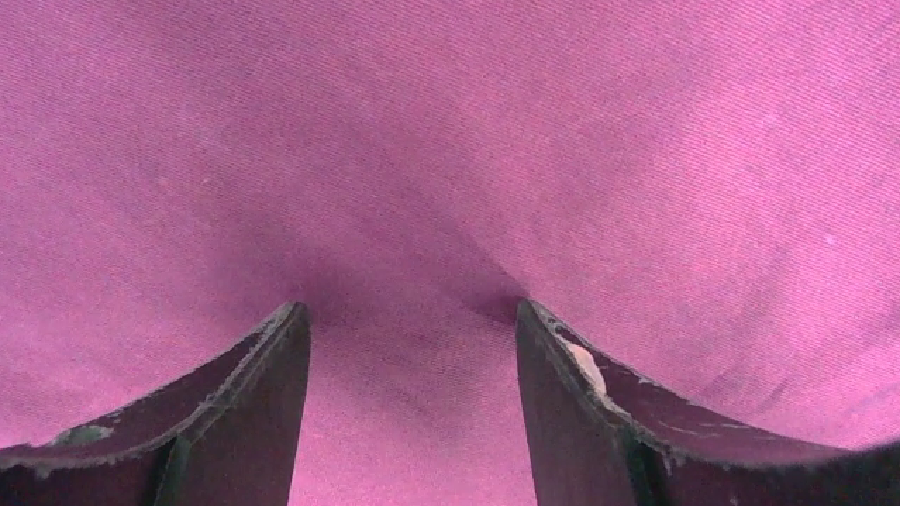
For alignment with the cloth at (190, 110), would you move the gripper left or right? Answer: left
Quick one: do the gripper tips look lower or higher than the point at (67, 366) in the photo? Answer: higher
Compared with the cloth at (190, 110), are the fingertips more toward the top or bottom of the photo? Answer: bottom
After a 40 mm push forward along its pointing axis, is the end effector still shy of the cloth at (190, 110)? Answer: no
